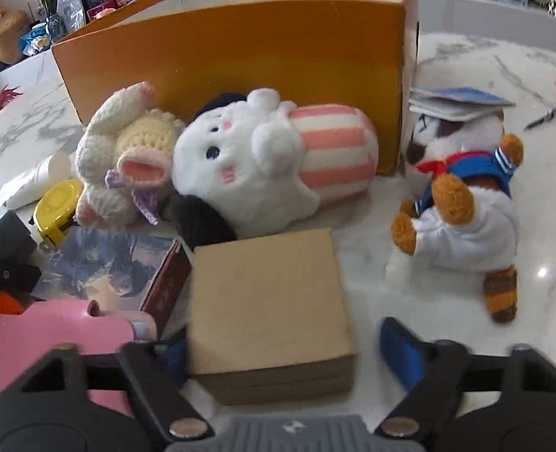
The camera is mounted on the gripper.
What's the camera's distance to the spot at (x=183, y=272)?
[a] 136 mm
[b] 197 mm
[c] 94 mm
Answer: [b]
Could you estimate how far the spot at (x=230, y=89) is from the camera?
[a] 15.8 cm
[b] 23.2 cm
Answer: [b]
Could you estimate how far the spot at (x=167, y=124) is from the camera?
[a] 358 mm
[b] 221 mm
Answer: [b]
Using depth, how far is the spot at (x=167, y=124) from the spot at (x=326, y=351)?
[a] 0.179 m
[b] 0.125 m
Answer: [a]
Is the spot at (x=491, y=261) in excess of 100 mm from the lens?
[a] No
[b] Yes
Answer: [b]
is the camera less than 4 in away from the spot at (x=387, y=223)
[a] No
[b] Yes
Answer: [a]
